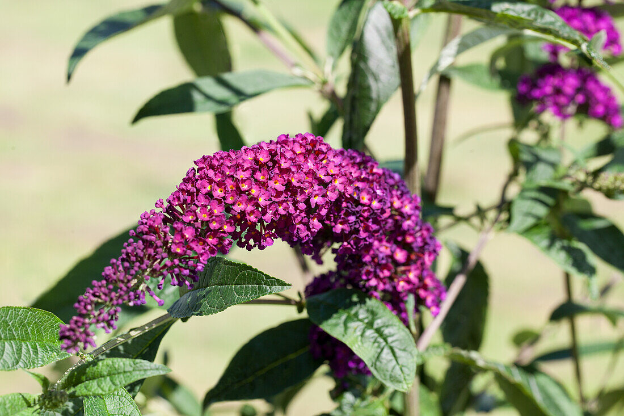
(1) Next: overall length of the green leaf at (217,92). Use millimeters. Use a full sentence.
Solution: From one end to the other, the green leaf at (217,92) is roughly 100 mm.
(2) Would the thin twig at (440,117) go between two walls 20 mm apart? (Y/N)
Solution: Y
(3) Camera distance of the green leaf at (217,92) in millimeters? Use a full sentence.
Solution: From where the picture was taken, the green leaf at (217,92) is about 514 mm away.
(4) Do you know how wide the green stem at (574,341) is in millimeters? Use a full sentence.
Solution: The green stem at (574,341) is roughly 4 mm across.
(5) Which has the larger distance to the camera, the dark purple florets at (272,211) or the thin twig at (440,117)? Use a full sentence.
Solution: Of the two, the dark purple florets at (272,211) and the thin twig at (440,117), the farther is the thin twig.
